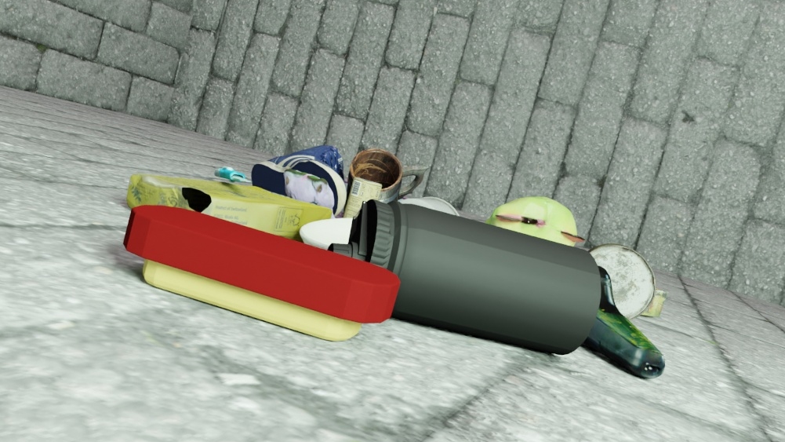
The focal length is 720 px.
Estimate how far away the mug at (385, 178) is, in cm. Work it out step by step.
Edge pixels: (348, 179), (423, 179)
Physical size parallel to the image plane ≈ 10.9 cm
Size in the image = 423 − 348 = 75 px
Depth = focal length × physical size ÷ size in the image = 720 × 10.9 ÷ 75 = 104.6 cm
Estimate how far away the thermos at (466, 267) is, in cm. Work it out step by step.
Edge pixels: (331, 246), (596, 314)
Physical size parallel to the image plane ≈ 20.7 cm
Size in the image = √((596 − 331)² + (314 − 246)²) = 274 px
Depth = focal length × physical size ÷ size in the image = 720 × 20.7 ÷ 274 = 54.4 cm
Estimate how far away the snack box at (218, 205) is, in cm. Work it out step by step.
Edge pixels: (130, 178), (332, 217)
Physical size parallel to the image plane ≈ 20.7 cm
Size in the image = √((332 − 130)² + (217 − 178)²) = 206 px
Depth = focal length × physical size ÷ size in the image = 720 × 20.7 ÷ 206 = 72.3 cm
